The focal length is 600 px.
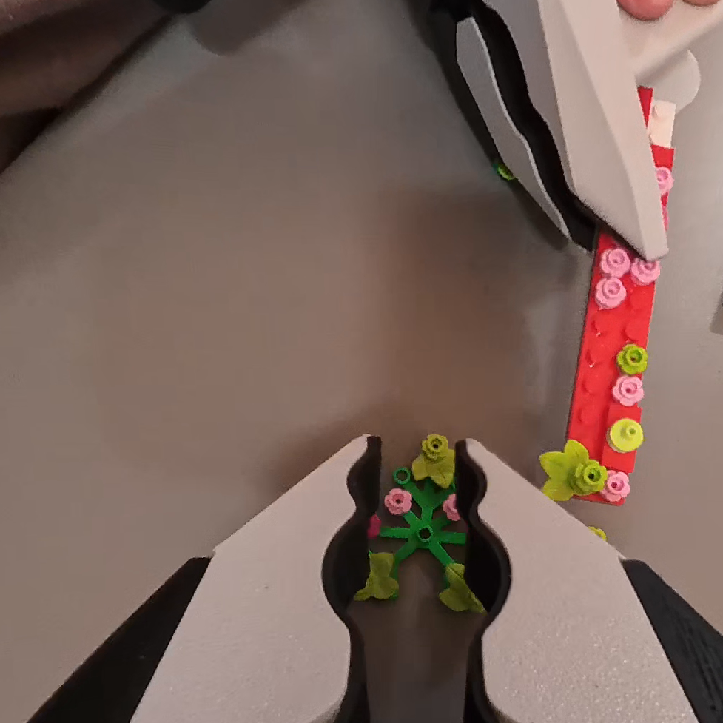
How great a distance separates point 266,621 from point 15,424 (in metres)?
0.140

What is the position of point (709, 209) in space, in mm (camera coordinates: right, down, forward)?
(121, -49, 211)

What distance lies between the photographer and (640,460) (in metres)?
0.167

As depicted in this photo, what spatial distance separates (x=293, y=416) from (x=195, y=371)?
3.4 centimetres

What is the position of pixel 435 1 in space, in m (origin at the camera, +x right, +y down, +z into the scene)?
(0.025, -0.106, 0.216)

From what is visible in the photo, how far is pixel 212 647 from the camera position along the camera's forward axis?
75 mm

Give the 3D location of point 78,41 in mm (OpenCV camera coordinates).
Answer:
(-90, -98, 236)

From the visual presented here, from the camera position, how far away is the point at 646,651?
0.225ft

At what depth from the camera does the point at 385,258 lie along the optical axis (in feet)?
0.688

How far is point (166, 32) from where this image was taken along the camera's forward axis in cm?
26.9

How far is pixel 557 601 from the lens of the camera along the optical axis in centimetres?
7.9

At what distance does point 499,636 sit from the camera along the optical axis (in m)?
0.073

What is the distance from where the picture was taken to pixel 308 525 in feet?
0.330

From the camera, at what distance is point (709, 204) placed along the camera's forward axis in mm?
213
